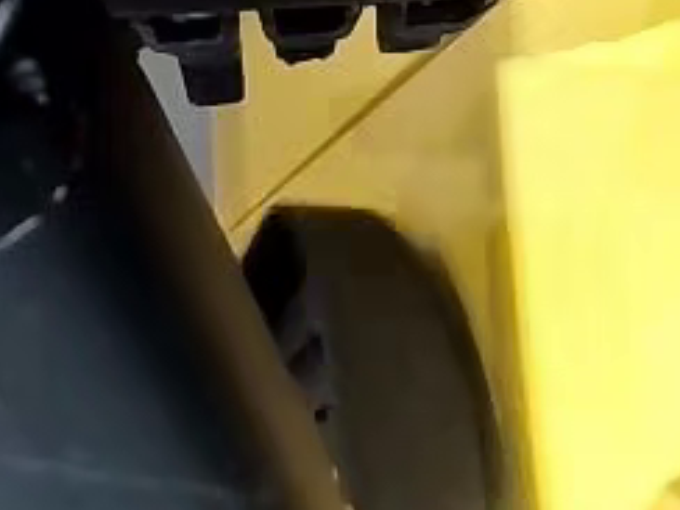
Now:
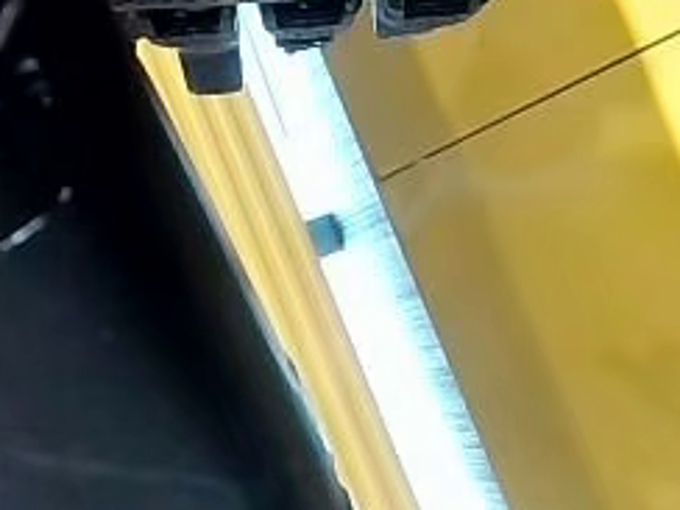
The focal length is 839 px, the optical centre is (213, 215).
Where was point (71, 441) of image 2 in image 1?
on the gripper
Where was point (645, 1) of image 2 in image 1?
out of view
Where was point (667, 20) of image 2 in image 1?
out of view
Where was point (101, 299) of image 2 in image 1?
on the gripper
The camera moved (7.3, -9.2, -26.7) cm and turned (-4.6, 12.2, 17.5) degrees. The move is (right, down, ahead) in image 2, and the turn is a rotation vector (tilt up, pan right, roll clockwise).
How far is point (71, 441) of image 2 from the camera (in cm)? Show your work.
Match in image 1: it moves with the camera, so can't triangulate
Depth by eye ≈ 6.3 cm
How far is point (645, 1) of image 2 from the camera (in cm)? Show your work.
Match in image 1: out of view, so can't triangulate
Depth by eye ≈ 58.0 cm
